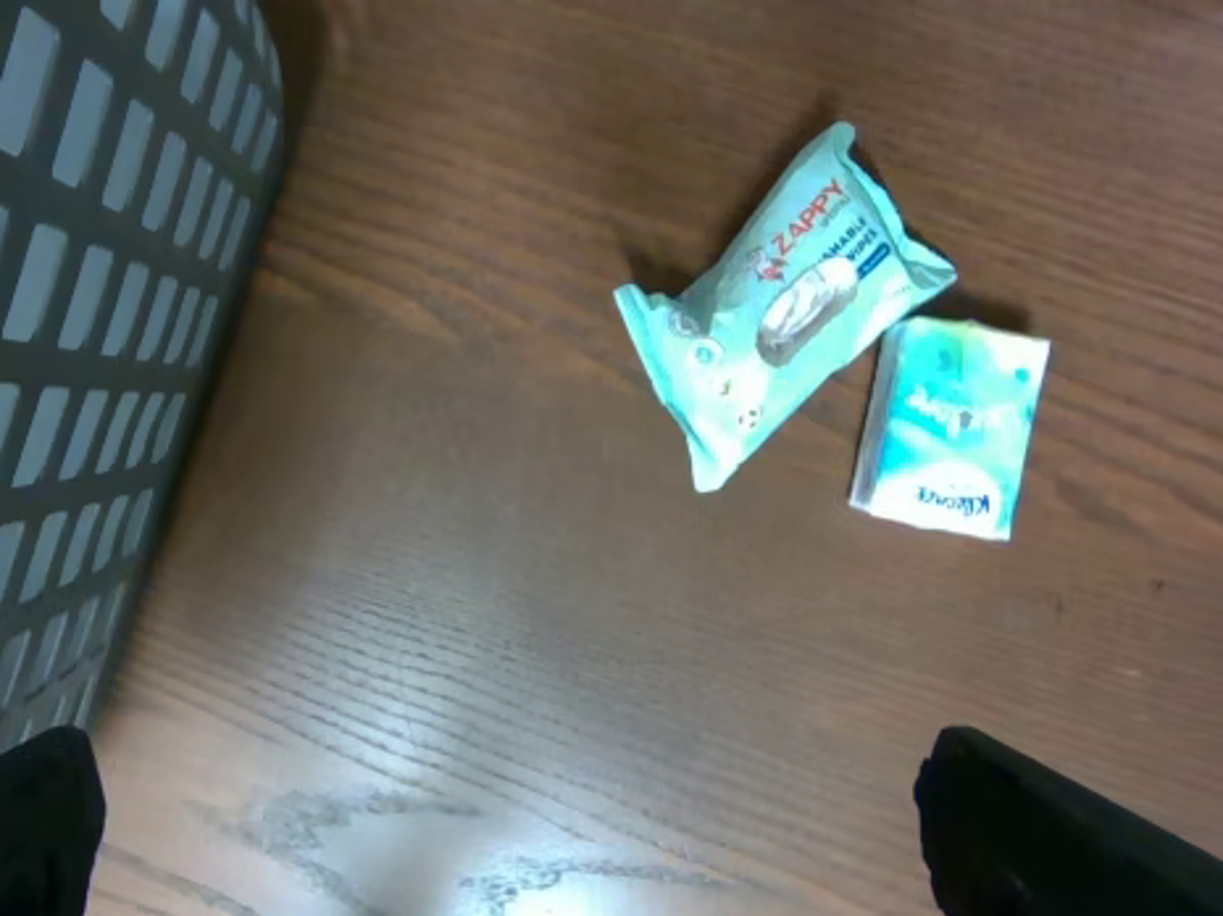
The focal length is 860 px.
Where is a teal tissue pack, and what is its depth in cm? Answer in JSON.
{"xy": [958, 372], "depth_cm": 30.3}
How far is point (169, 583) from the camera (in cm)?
35.7
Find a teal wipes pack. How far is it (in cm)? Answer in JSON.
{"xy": [819, 277], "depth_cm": 29.6}
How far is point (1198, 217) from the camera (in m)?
0.322
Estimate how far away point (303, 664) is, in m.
0.354
